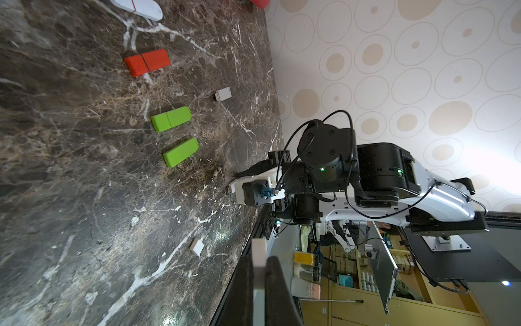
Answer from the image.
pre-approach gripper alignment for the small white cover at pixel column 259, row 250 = right by 0.1 cm and up by 0.8 cm
